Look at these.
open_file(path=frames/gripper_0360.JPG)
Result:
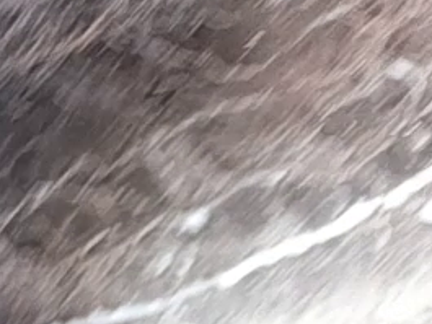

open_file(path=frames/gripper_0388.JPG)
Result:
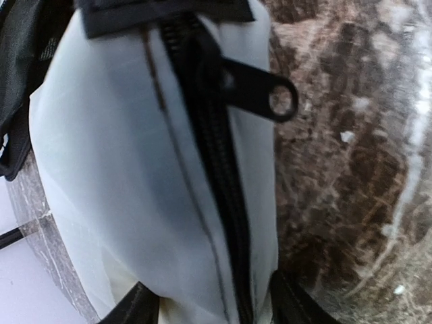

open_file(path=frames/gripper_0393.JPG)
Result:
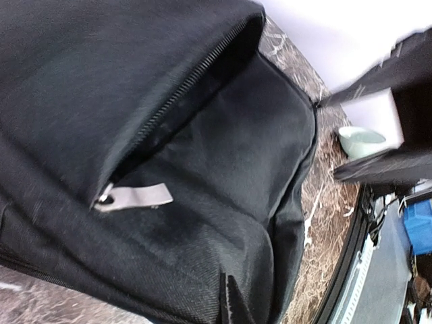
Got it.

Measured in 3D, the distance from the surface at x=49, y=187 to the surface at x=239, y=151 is 0.141m.
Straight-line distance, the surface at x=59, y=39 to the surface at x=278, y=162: 0.198m.
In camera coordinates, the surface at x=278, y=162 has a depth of 0.204m.
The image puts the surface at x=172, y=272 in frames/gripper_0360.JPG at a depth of 0.202m.
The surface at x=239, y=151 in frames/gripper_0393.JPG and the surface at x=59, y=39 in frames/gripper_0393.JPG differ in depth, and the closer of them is the surface at x=59, y=39 in frames/gripper_0393.JPG.
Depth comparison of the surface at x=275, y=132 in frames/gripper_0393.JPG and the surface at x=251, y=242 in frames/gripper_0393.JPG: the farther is the surface at x=275, y=132 in frames/gripper_0393.JPG.
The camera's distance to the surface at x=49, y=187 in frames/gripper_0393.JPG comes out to 0.084m.
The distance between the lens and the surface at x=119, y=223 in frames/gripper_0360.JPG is 0.198m.
